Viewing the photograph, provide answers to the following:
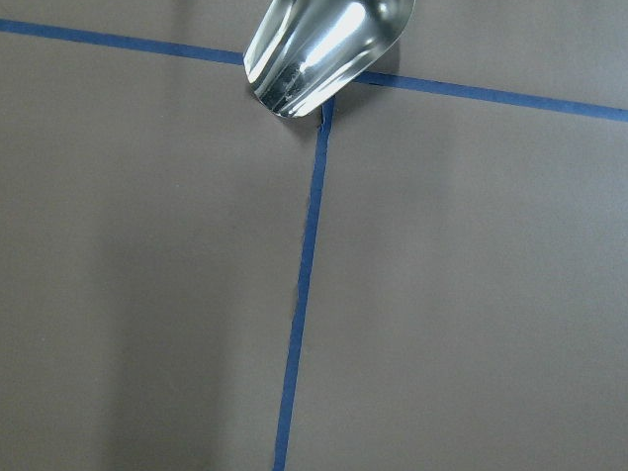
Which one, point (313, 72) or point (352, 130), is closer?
point (313, 72)

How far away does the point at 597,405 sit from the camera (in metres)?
0.382

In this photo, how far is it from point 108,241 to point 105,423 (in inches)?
5.80

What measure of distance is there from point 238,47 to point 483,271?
0.275 meters

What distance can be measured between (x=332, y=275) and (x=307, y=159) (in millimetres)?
98

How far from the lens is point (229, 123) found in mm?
376

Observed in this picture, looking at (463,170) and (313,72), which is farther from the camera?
(463,170)

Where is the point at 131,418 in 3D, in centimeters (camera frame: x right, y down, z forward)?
(-14.8, 14.8, 37.1)

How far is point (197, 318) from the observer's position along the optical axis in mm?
374

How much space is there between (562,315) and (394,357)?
0.146 metres

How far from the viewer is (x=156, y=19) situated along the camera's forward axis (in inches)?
14.79

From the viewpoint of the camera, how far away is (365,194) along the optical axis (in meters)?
0.379

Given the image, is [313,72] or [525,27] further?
[525,27]

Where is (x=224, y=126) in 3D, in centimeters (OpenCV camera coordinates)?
(-7.3, -9.0, 37.6)

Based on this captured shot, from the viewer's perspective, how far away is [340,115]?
37.9cm

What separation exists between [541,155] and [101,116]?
14.41 inches

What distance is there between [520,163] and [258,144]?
0.219 meters

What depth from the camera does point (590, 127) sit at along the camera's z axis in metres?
0.385

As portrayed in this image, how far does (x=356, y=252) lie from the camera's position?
37.8cm

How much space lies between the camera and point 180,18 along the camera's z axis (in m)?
0.376

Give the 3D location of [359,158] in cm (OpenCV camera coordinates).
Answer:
(3.8, -6.4, 37.9)
